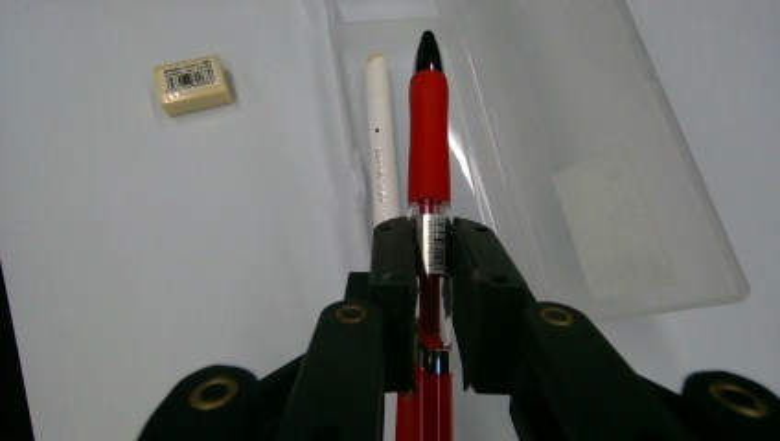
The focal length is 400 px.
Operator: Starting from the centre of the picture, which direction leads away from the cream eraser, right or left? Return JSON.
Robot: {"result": "right"}
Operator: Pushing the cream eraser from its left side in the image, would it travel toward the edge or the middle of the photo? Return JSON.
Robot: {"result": "the middle"}
